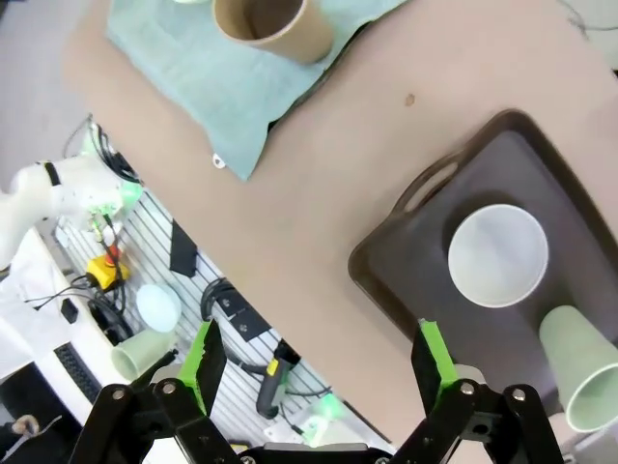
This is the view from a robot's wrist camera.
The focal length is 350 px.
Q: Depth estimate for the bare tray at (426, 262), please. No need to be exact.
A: 16in
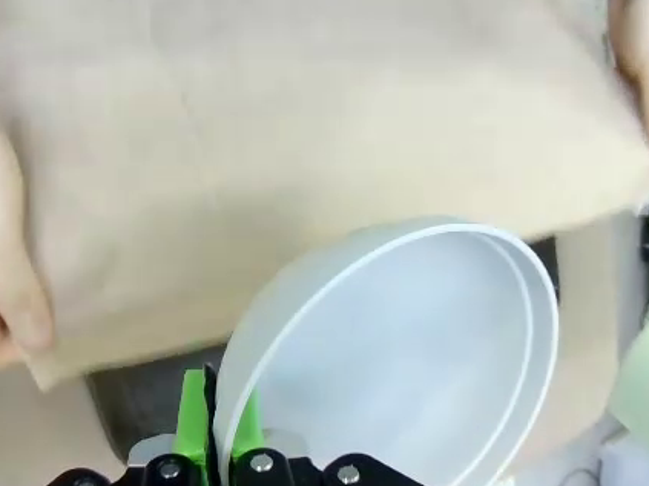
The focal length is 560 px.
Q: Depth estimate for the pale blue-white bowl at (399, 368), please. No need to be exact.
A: 7in
